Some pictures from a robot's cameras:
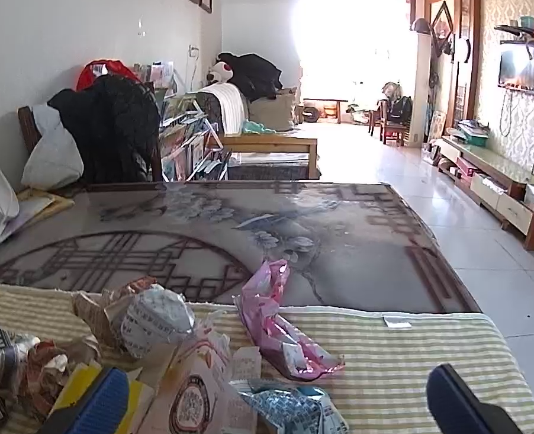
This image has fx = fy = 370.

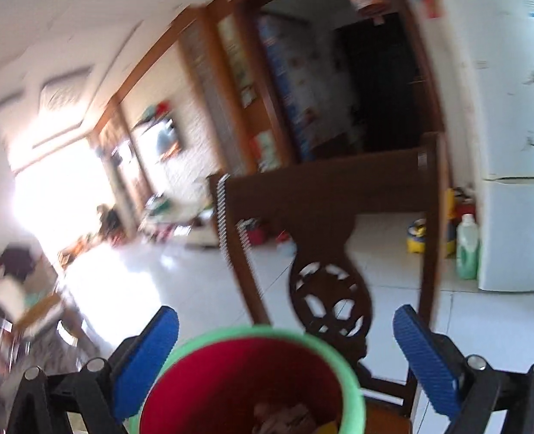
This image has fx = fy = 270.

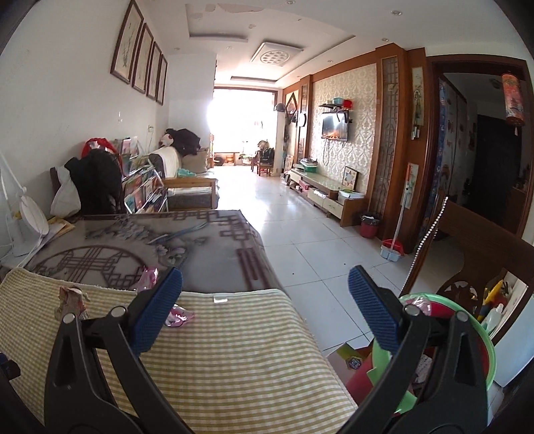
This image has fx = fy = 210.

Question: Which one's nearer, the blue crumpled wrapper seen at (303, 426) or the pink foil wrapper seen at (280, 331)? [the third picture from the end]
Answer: blue crumpled wrapper

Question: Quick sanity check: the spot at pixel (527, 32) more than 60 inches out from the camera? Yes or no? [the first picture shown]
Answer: yes

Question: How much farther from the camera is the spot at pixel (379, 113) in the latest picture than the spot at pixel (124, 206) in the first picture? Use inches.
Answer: 53.1

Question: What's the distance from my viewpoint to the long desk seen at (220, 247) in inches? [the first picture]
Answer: 18.3

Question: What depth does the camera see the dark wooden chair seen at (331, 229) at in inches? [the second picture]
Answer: 15.3

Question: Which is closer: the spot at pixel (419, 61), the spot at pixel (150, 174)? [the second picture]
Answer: spot at pixel (419, 61)

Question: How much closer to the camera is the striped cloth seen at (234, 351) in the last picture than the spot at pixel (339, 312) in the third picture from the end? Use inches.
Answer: 3.9

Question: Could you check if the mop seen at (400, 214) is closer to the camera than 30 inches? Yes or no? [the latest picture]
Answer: no

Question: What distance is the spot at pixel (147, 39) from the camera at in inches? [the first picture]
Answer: 62.6

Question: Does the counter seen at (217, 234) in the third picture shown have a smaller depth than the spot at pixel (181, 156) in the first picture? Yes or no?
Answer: yes

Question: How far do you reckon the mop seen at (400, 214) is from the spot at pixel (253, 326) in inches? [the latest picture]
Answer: 73.8

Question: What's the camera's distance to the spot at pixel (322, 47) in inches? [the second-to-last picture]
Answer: 103.0

